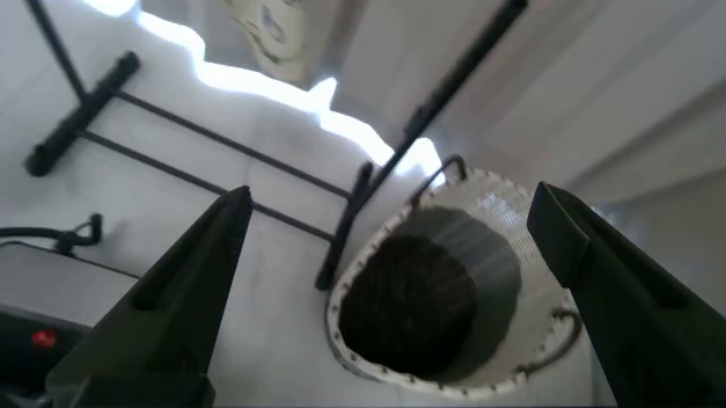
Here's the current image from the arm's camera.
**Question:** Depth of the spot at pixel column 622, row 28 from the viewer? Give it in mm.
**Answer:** 813

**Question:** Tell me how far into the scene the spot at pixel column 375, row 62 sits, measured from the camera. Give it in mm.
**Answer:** 1068

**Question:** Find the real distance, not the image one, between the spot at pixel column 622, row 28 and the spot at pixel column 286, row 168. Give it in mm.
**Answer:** 859

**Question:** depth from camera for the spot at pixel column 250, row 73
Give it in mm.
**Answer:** 1087

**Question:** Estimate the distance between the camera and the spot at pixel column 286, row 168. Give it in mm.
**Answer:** 1027

